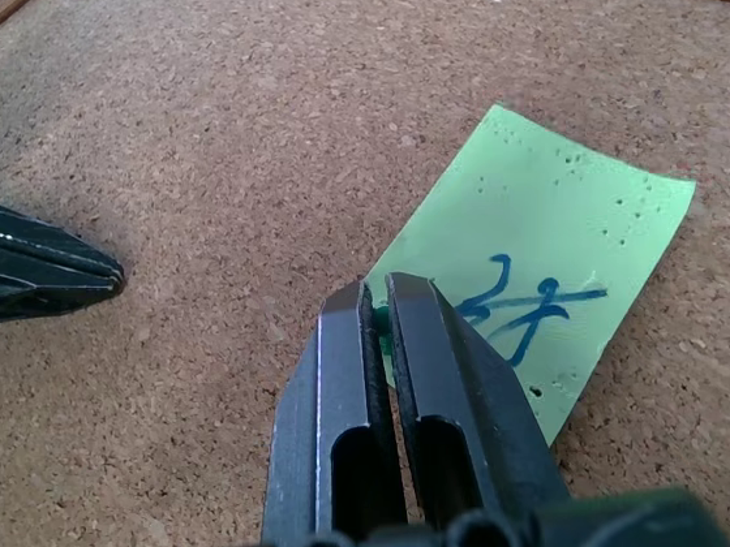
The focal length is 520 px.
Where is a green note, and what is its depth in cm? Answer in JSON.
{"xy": [540, 235], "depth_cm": 12.2}
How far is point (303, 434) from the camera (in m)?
0.066
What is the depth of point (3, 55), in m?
0.209
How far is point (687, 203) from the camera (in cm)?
11.8
